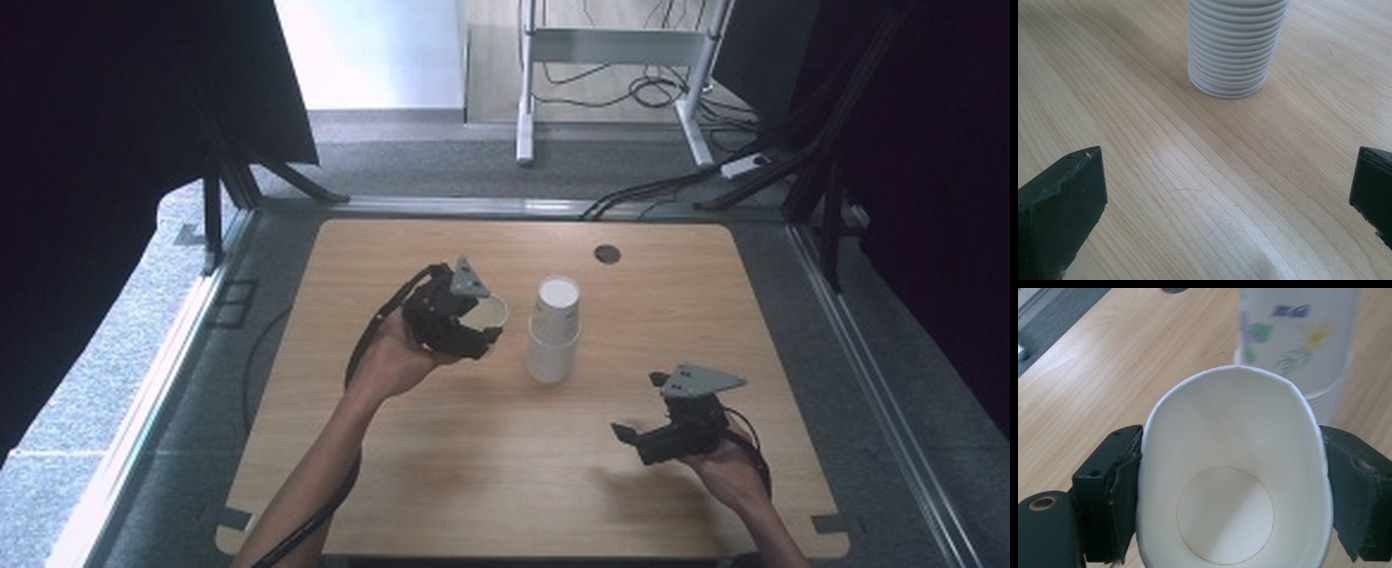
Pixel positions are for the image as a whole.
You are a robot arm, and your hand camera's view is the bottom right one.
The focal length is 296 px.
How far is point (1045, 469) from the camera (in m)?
0.311
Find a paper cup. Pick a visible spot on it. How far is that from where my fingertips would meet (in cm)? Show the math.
Where the fingertips would meet: pixel (1237, 456), depth ≈ 11.2 cm
Paper cup: pixel (1232, 506), depth ≈ 13.6 cm
Ahead = object depth - fingertip depth = 13.6 - 11.2 = 2.4 cm
Right of the fingertips ≈ 0.0 cm
Down from the fingertips ≈ 2.3 cm
Straight-line distance = √(ahead² + right² + down²) = √(2.4² + 0.0² + 2.3²) = 3.3 cm
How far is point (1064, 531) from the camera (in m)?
0.062
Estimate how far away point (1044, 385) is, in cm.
36.3
